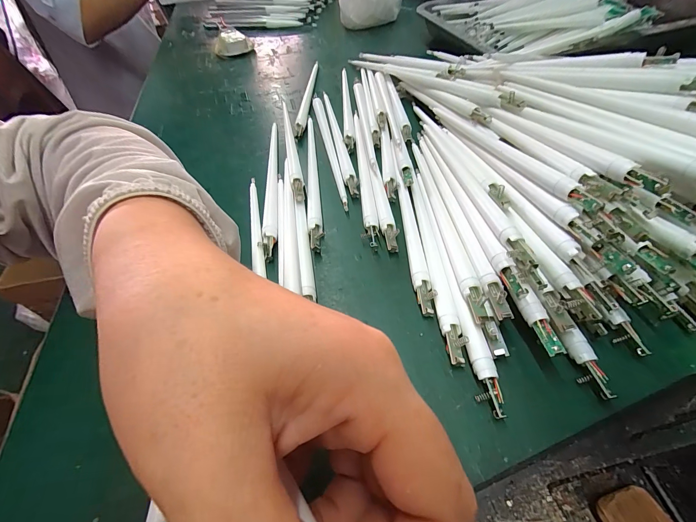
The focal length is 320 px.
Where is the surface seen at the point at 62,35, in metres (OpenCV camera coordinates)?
(-0.732, -0.578, 0.812)

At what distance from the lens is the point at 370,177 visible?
0.884 ft

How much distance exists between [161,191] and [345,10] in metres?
0.58

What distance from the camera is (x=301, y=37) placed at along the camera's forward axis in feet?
1.82

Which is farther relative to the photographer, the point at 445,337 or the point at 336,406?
the point at 445,337

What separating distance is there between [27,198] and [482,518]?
0.29m

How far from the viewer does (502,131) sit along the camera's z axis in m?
0.25

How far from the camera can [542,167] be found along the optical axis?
0.650 ft

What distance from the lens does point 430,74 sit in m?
0.33

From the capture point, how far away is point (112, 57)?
0.83 metres

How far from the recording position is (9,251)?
0.689 ft

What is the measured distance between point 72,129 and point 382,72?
0.34 meters

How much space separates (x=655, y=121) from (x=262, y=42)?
1.898 ft

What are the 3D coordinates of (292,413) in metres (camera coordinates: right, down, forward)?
(-0.014, 0.038, 0.080)

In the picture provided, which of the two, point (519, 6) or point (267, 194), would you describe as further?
point (519, 6)

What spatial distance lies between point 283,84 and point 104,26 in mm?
516

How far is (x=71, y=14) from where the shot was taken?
2.067 ft

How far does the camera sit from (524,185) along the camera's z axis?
20.4 centimetres

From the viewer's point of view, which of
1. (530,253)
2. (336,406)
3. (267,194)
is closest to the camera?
(336,406)

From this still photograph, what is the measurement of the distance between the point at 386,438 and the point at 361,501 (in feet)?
0.15

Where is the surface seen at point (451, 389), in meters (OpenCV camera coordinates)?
(0.056, 0.069, 0.169)

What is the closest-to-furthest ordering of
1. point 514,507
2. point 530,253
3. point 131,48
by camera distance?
point 514,507 < point 530,253 < point 131,48
